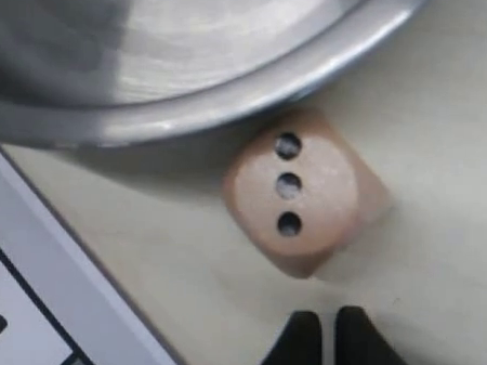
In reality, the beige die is 28 mm wide.
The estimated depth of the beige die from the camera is 109 mm.
